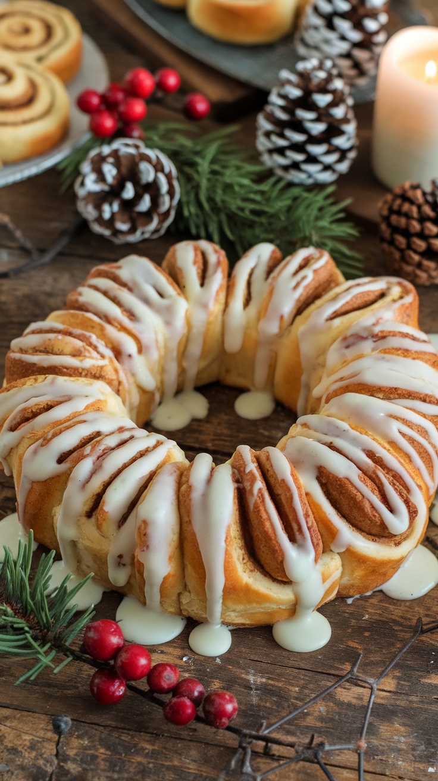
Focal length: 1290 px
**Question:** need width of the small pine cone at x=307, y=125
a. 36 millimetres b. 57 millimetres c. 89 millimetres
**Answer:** b

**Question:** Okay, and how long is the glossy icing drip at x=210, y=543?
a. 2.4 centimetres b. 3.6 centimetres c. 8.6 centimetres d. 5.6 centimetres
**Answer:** c

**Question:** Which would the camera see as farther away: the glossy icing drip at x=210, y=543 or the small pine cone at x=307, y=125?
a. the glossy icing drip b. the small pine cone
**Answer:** b

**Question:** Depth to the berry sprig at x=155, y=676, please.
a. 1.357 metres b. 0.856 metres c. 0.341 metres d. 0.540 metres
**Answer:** d

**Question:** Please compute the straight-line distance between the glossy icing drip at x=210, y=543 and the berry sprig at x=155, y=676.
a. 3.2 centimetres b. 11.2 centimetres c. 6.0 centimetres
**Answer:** c

